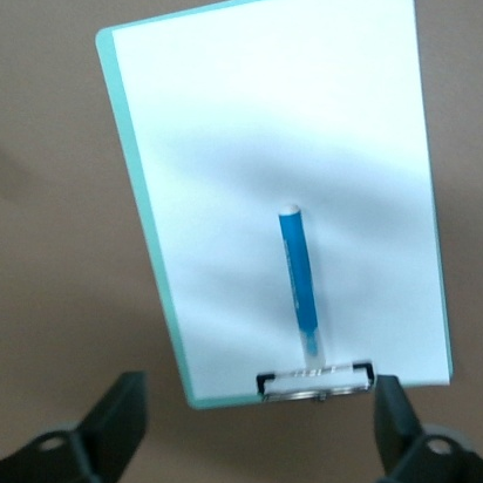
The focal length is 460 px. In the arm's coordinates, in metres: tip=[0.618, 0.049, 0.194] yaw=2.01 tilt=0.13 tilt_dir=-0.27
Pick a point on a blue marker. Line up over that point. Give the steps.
Blue marker: pixel (292, 229)
Going straight down, the gripper lands at: (296, 255)
Error right in the picture ≈ -0.003 m
Error up in the picture ≈ 0.020 m
Picture right, in the arm's axes = (cos(yaw), sin(yaw)) = (cos(2.01), sin(2.01)) = (-0.425, 0.905)
Picture up, in the arm's axes = (-sin(yaw), cos(yaw)) = (-0.905, -0.425)
Move = error right × picture right + error up × picture up = -0.003 × (-0.425, 0.905) + 0.020 × (-0.905, -0.425) = (-0.017, -0.011) m
Goal = tip + move = (0.618, 0.049) + (-0.017, -0.011) = (0.601, 0.038) m
Distance to move = √((-0.017)² + (-0.011)²) = 0.02025 m
Lined up to begin with (within 0.02 m)? 0.02025 ≥ 0.02, so no
